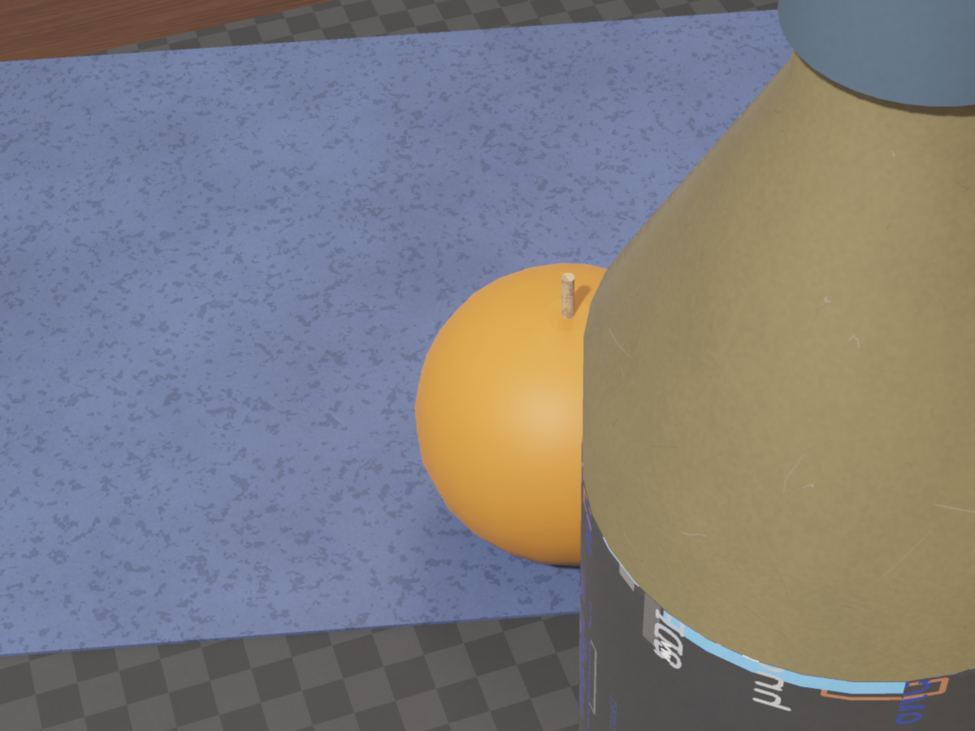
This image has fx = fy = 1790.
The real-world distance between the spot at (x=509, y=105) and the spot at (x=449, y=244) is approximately 0.06 meters.
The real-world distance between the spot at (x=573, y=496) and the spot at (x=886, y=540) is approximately 0.15 meters.
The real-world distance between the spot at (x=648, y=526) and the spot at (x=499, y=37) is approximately 0.31 meters.
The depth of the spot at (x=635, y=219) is 0.45 meters.
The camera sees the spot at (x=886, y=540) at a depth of 0.20 meters.
